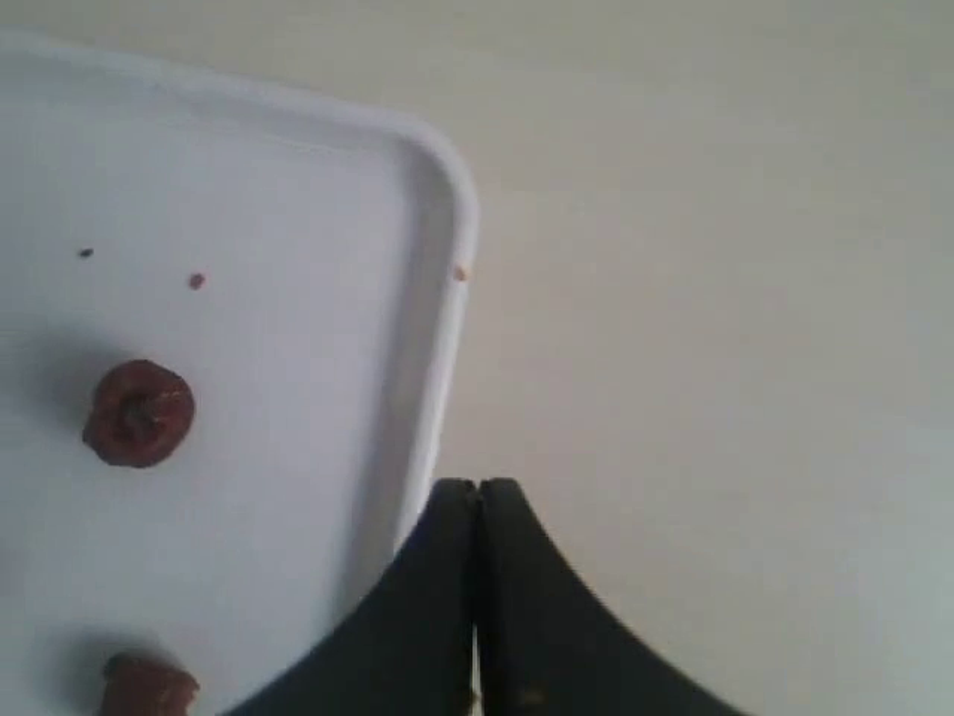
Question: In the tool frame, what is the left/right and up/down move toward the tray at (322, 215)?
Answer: Go 4.3 centimetres to the left and 2.7 centimetres up.

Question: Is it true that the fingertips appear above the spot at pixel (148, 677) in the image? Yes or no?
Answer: Yes.

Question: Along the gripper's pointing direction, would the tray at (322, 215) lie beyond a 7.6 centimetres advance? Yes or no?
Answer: yes

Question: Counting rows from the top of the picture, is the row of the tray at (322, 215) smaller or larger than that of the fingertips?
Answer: The row number is smaller for the tray at (322, 215).

